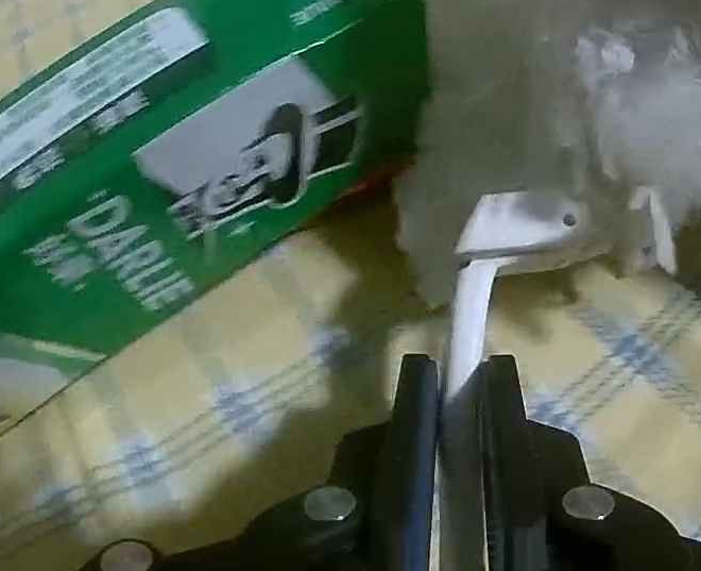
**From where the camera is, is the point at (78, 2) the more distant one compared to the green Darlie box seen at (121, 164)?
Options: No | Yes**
Yes

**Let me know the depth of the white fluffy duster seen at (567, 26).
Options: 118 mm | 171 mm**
118 mm

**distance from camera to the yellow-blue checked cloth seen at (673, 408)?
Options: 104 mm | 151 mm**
151 mm

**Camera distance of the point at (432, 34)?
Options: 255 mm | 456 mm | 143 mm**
143 mm

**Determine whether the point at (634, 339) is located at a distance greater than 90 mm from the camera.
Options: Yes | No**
Yes

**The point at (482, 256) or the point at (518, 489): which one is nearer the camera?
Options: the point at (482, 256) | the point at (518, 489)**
the point at (518, 489)

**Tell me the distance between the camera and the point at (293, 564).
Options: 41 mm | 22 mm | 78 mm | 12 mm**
78 mm

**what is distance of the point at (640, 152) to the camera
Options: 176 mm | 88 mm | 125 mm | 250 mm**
125 mm

